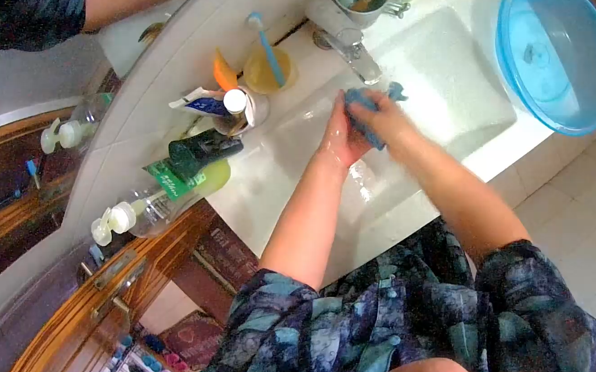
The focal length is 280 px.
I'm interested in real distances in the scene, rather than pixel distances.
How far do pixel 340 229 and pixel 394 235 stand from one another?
0.392ft

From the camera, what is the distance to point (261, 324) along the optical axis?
262 millimetres

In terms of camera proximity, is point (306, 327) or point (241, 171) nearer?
point (306, 327)

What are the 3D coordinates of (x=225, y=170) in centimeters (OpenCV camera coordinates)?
(-15.0, -3.3, 56.1)

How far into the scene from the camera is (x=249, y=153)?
54.8 cm

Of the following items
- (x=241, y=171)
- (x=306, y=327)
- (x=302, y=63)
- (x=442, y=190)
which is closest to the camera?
(x=306, y=327)

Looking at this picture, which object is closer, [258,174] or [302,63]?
[302,63]

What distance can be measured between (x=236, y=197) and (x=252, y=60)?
285mm

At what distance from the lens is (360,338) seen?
0.236 meters

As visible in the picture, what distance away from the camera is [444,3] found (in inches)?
15.34

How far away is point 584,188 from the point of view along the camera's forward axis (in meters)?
1.014

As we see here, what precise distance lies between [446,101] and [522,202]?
1.189 m

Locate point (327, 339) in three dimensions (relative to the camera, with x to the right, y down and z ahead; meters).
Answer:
(0.022, 0.140, 0.226)

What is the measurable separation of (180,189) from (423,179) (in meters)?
0.350

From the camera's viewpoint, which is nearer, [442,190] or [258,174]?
[442,190]

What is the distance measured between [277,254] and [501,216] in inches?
12.03

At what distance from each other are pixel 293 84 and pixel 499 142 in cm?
40.5

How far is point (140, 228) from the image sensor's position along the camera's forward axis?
39.6 cm

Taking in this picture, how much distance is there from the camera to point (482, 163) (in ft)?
1.443

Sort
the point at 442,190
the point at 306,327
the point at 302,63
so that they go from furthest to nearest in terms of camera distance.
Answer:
the point at 302,63 → the point at 442,190 → the point at 306,327

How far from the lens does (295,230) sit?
370mm

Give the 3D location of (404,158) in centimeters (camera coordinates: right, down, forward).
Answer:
(14.7, -4.0, 36.7)

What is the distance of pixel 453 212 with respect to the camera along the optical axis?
334mm
